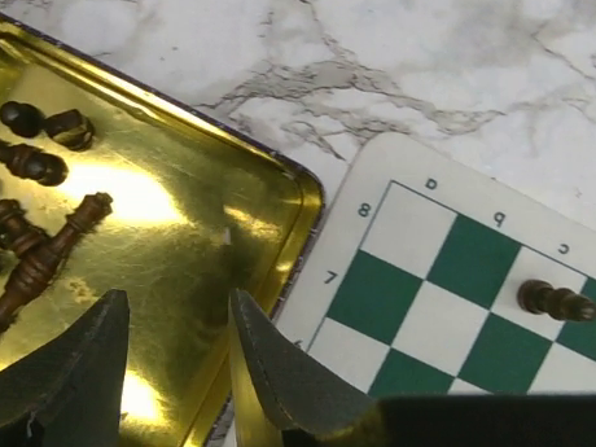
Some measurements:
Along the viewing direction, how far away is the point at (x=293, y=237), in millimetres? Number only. 262
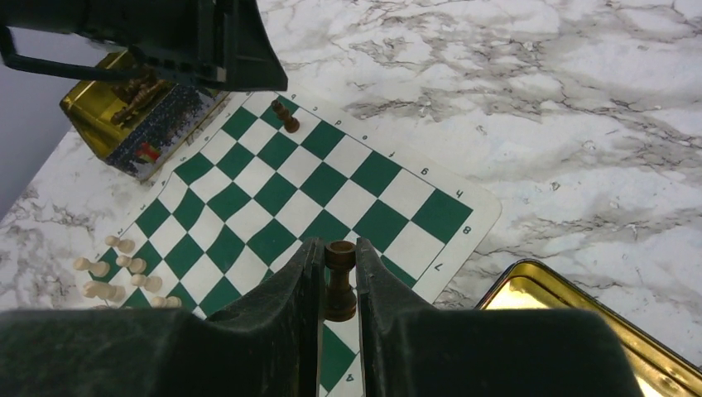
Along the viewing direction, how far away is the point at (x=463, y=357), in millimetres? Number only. 31
